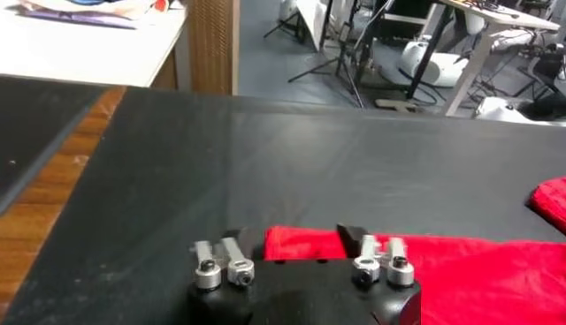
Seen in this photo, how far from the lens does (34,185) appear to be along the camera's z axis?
0.249 metres

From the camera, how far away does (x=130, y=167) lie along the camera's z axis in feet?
0.922

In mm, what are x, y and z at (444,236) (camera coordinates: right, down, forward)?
(153, 69, 274)

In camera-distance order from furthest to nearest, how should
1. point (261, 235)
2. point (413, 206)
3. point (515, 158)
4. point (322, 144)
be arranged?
1. point (515, 158)
2. point (322, 144)
3. point (413, 206)
4. point (261, 235)

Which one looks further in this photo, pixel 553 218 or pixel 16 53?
pixel 16 53

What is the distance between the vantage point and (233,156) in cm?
31.5

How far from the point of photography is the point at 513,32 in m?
1.507

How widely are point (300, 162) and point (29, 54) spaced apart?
44.1 centimetres

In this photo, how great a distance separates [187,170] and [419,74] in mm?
2331

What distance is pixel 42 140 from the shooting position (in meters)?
0.291

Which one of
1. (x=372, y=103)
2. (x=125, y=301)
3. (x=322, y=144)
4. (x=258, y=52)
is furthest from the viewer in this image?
(x=258, y=52)

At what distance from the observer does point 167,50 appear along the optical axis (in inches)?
22.26

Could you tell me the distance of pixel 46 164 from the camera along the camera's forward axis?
0.269 meters

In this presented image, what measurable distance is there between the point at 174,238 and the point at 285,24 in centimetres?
349.2

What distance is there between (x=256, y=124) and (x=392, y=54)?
3277mm

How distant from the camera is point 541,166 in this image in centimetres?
39.2

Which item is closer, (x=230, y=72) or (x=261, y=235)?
(x=261, y=235)

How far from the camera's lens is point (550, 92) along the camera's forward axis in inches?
69.65

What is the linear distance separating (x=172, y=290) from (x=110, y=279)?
4.3cm

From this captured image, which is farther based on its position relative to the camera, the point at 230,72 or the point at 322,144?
the point at 230,72

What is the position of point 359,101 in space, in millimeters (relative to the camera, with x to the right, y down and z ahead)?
(560, -460, 2133)

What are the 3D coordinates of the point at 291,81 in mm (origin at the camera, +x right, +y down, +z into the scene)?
(65, -646, 2289)

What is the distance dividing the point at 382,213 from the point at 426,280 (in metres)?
0.074
